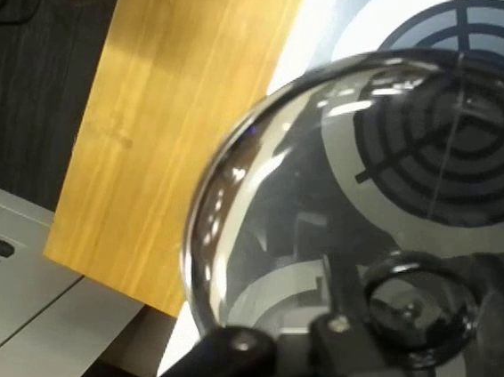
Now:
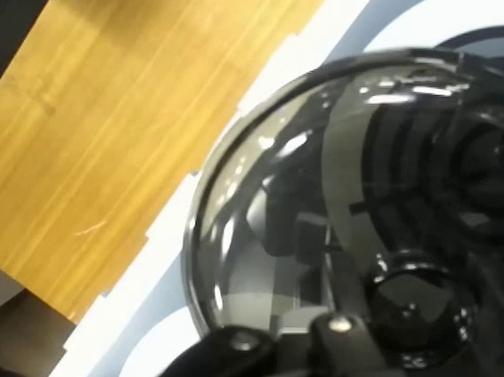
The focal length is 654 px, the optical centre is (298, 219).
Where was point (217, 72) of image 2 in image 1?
[262, 73]
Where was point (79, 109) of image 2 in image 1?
[151, 137]
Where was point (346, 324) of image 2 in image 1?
moved
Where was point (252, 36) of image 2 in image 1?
[285, 31]
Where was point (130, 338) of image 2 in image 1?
hidden
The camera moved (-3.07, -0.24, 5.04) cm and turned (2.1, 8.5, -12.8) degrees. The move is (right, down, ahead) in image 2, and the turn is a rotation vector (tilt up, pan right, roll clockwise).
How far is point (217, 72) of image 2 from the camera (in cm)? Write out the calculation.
In image 1: (262, 73)
Lens distortion: small
With the camera's turn undone = (262, 73) rotated by (-2.1, -8.5, 12.8) degrees = (196, 81)
Parallax in x = 196 - 217 = -21 px
Pixels from centre = 196 - 298 = -102 px
Depth = (focal length × move right - pixels from centre × move ahead) / parallax = (654 × (-3.07) - (-102) × 5.04) / (-21) = (-2007.78 - (-514.08)) / (-21) = -1493.7 / (-21) = 71.1 cm
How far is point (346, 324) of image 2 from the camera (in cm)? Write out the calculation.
In image 1: it moved, so can't triangulate
Depth by eye ≈ 12.7 cm
